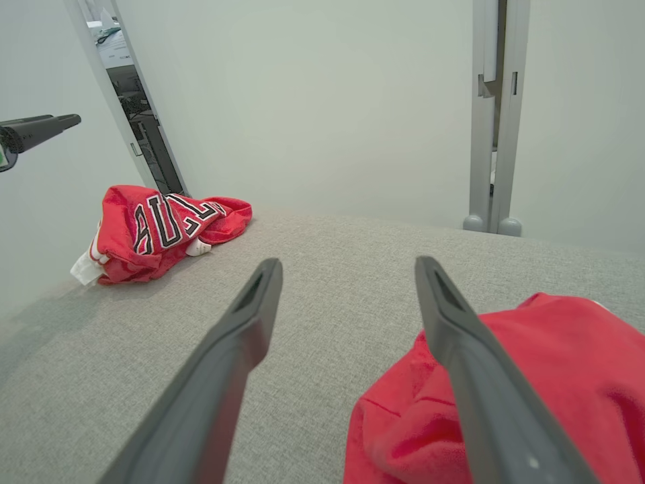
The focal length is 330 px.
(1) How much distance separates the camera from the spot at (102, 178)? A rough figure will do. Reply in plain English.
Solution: Approximately 843 mm.
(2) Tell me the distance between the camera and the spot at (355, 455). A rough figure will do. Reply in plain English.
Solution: Close to 159 mm.
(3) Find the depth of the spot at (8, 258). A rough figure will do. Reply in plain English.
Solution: It's 729 mm away.
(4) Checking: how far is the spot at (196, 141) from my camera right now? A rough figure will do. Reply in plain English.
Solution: I'd say 1045 mm.
